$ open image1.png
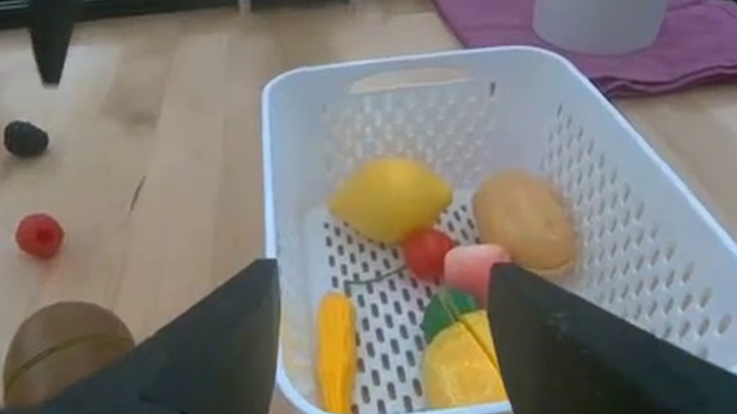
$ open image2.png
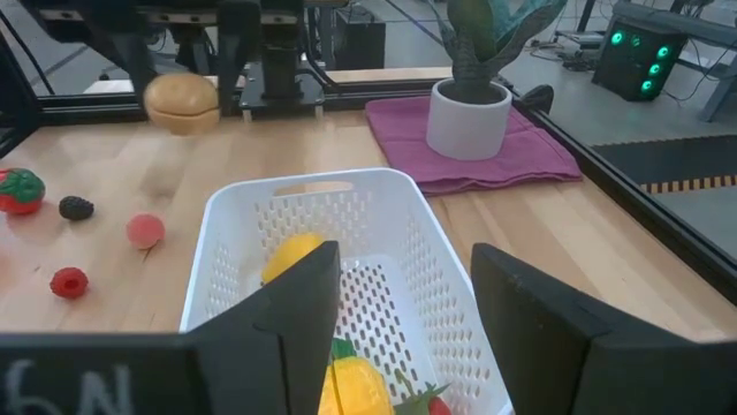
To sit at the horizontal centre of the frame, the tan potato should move right.
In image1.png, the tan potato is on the right.
